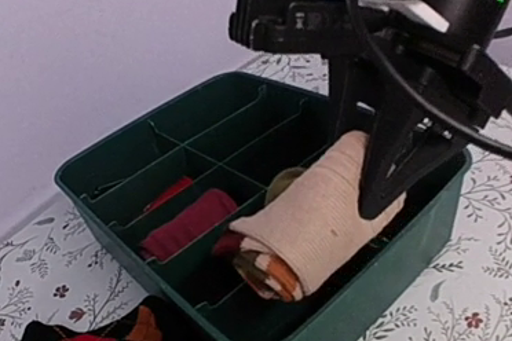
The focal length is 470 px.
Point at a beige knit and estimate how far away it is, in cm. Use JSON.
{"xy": [311, 226], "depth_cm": 22.5}
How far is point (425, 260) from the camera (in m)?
0.342
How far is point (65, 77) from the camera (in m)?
0.544
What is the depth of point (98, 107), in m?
0.593
